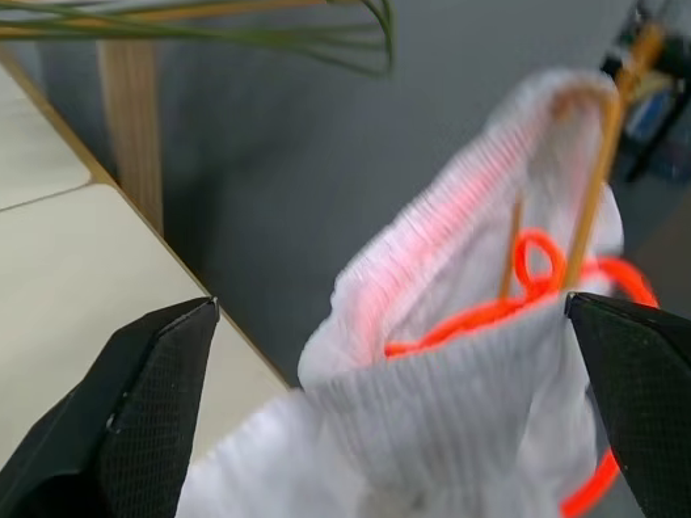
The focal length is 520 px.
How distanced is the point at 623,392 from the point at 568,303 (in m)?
0.024

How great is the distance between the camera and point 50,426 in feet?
0.202

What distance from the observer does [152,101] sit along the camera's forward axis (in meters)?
0.500

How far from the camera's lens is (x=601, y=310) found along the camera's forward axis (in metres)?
0.095

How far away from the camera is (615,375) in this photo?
8.9 cm

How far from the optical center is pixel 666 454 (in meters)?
0.074

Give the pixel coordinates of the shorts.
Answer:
[451, 424]

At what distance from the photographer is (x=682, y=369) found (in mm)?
71

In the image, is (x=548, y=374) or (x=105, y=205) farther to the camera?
(x=105, y=205)

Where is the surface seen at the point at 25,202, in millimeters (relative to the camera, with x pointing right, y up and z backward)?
(-249, 44, -399)

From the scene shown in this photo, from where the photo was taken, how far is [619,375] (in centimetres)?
8.8

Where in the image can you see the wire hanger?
(597, 175)

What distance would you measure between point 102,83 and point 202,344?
0.430 meters

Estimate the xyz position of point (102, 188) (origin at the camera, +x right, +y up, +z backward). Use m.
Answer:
(-0.202, 0.059, -0.428)

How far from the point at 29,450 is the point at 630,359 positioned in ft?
0.288

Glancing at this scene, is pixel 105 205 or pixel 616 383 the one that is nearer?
pixel 616 383

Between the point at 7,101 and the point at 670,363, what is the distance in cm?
59.6

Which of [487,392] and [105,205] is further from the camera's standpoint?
[105,205]

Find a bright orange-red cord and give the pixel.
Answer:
[546,293]

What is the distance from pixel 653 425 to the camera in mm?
78
